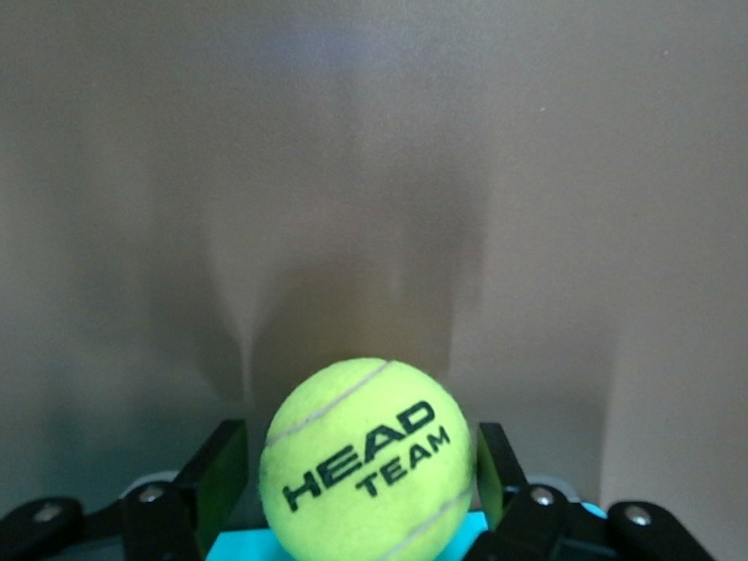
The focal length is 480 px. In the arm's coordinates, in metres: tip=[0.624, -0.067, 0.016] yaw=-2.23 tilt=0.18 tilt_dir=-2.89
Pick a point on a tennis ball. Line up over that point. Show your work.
Tennis ball: at (367, 455)
Going straight down, the gripper lands at: (365, 440)
Error right in the picture ~ -0.001 m
Error up in the picture ~ 0.017 m, ignoring height (the point only appears below the landing spot because of the viewpoint)
Picture right, in the arm's axes = (cos(yaw), sin(yaw)) = (cos(-2.23), sin(-2.23)) = (-0.612, -0.790)
Picture up, in the arm's axes = (-sin(yaw), cos(yaw)) = (0.790, -0.612)
Move = error right * picture right + error up * picture up = -0.001 * (-0.612, -0.790) + 0.017 * (0.790, -0.612) = (0.014, -0.010) m
Goal = tip + move = (0.624, -0.067) + (0.014, -0.010) = (0.638, -0.077) m
Length of the move = sqrt(0.014**2 + (-0.010)**2) = 0.017 m
Lined up to begin with (within 0.02 m)? 0.017 < 0.02, so yes
